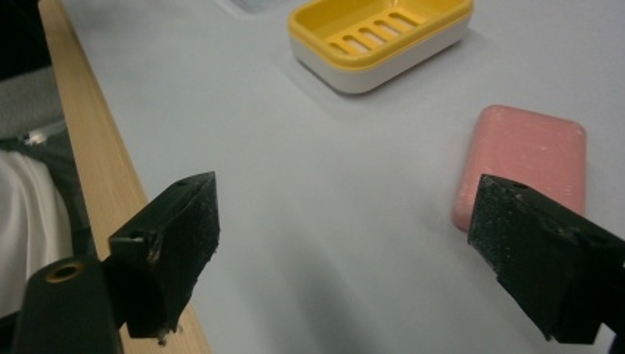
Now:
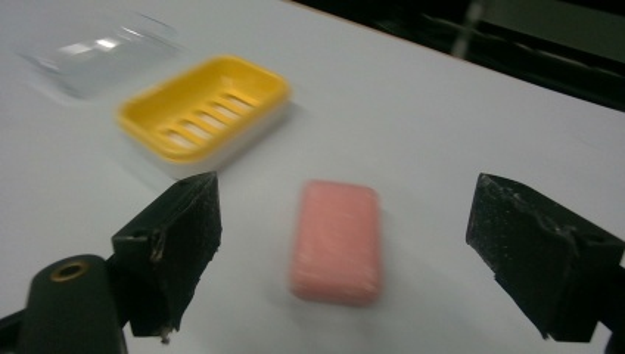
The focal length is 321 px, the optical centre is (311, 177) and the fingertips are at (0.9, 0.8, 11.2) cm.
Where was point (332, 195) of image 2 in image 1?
[522, 124]
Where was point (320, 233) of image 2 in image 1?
[503, 161]
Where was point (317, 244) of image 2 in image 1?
[495, 171]
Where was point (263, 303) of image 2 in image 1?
[418, 226]
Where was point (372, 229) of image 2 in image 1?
[576, 168]
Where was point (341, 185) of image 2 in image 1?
[535, 114]
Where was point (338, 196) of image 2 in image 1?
[531, 126]
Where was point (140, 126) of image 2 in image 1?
[310, 30]
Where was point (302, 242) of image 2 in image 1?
[475, 167]
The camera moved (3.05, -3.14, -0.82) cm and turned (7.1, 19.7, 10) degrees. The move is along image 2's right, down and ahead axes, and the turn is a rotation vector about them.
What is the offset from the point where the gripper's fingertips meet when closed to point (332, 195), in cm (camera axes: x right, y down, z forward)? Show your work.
In image 1: (522, 124)
Lens distortion: small
With the camera's turn undone = (522, 124) rotated by (-7.1, -19.7, -10) degrees = (380, 147)
Disparity in x = 380 - 332 = 48 px
Pixels from centre = 380 - 311 = 69 px
Depth = (focal length * move right - pixels from centre * move ahead) / disparity = (321 * 3.05 - 69 * (-0.82)) / 48 = (979.05 - (-56.58)) / 48 = 1035.63 / 48 = 21.6 cm
Right of the camera = (x - centre x) * depth / focal length = (332 - 311) * 21.6 / 321 = 1.4 cm
Down from the camera = (y - centre y) * depth / focal length = (195 - 177) * 21.6 / 321 = 1.2 cm
From the fingertips = (right, down, depth) - fingertips = (1.4, 1.2, 21.6) - (0.9, 0.8, 11.2) = (0.5, 0.4, 10.4) cm
Between the fingers? no
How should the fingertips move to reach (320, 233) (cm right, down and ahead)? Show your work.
In image 1: (503, 161)
Lens distortion: small
With the camera's turn undone = (503, 161) rotated by (-7.1, -19.7, -10) degrees = (373, 180)
Disparity in x = 373 - 320 = 53 px
Pixels from centre = 373 - 311 = 62 px
Depth = (focal length * move right - pixels from centre * move ahead) / disparity = (321 * 3.05 - 62 * (-0.82)) / 53 = (979.05 - (-50.84)) / 53 = 1029.89 / 53 = 19.4 cm
Right of the camera = (x - centre x) * depth / focal length = (320 - 311) * 19.4 / 321 = 0.5 cm
Down from the camera = (y - centre y) * depth / focal length = (233 - 177) * 19.4 / 321 = 3.4 cm
From the fingertips = (right, down, depth) - fingertips = (0.5, 3.4, 19.4) - (0.9, 0.8, 11.2) = (-0.4, 2.6, 8.2) cm
Between the fingers? no
